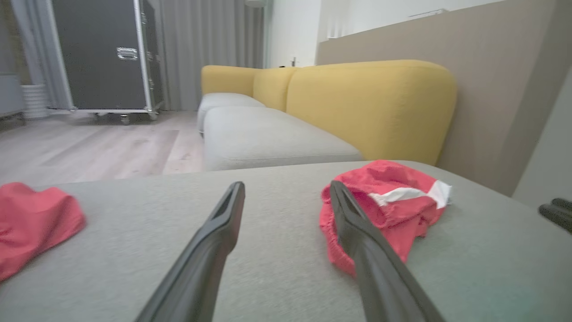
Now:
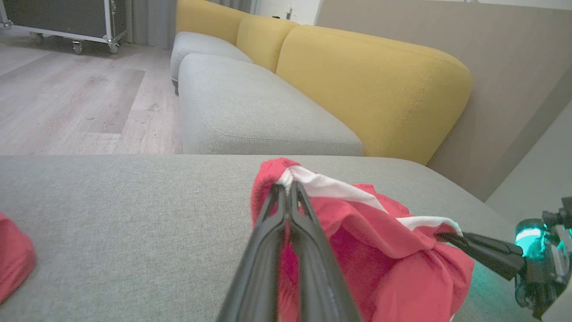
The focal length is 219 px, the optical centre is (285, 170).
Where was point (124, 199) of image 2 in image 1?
[145, 193]
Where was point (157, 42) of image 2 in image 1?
[188, 106]
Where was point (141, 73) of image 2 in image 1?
[176, 132]
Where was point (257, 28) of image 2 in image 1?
[266, 79]
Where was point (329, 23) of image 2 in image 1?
[326, 62]
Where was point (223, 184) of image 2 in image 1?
[216, 182]
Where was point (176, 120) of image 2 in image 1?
[204, 164]
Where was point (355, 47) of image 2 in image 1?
[343, 75]
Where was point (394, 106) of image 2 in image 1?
[382, 115]
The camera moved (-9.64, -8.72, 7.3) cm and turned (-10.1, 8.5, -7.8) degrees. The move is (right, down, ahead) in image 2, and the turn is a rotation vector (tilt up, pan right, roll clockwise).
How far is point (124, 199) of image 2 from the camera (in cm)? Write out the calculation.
Match in image 1: (145, 193)
Lens distortion: small
Corrected for the turn = (145, 193) rotated by (10.1, -8.5, 7.8) degrees = (94, 131)
Shift in y = 131 − 199 = -68 px
Pixels from centre = 131 − 170 = -39 px
Depth = (focal length × move down − pixels from centre × move ahead) / shift = (219 × (-8.72) − (-39) × 7.3) / (-68) = (-1909.68 − (-284.7)) / (-68) = -1624.98 / (-68) = 23.9 cm
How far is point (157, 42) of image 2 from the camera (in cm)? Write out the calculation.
Match in image 1: (188, 106)
Lens distortion: small
Corrected for the turn = (188, 106) rotated by (10.1, -8.5, 7.8) degrees = (150, 36)
Shift in x = 150 − 157 = -7 px, too small to triangulate
Depth ≈ 282.3 cm
